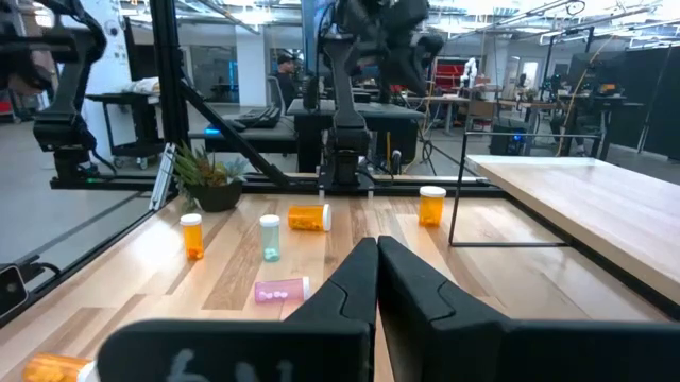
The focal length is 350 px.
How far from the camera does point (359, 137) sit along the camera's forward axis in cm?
73.8

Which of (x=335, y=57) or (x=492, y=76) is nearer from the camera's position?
(x=335, y=57)

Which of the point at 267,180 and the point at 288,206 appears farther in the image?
the point at 267,180

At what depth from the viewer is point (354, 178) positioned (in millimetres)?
794

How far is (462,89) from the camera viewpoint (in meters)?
4.004

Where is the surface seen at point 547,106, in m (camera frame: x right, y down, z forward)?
(2.431, -1.034, 4.097)

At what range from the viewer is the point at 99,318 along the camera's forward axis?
0.386 metres

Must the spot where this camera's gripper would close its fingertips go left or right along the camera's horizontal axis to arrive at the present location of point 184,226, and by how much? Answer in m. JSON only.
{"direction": "left", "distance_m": 0.244}

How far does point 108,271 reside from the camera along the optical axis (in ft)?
1.571

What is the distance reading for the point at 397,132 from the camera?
1.611 m

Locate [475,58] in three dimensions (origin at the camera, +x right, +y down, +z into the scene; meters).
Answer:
(1.546, -1.590, 4.061)

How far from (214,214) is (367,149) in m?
0.346

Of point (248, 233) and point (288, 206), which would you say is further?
point (288, 206)

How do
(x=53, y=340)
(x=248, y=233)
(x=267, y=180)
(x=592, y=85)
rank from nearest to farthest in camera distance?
(x=53, y=340), (x=248, y=233), (x=267, y=180), (x=592, y=85)

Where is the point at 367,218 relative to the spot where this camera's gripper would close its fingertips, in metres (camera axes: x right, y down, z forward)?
(0.033, 0.032, 0.573)

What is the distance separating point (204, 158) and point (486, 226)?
564 mm

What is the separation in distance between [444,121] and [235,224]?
3885 millimetres

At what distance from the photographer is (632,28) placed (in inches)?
150.66

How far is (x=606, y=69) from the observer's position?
3.967 m

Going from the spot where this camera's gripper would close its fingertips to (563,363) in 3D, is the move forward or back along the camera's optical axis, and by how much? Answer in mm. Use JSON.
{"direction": "back", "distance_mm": 75}

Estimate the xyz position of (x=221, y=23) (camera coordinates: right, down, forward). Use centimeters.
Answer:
(-132.8, -181.4, 366.5)

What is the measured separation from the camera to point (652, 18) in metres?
3.707

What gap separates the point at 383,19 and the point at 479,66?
13.604 feet

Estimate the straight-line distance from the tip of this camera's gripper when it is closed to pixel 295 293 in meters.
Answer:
0.341

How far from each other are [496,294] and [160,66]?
712 mm

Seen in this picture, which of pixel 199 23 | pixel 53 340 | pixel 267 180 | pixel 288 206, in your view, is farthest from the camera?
pixel 199 23

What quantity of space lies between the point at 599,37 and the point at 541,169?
4.757 metres
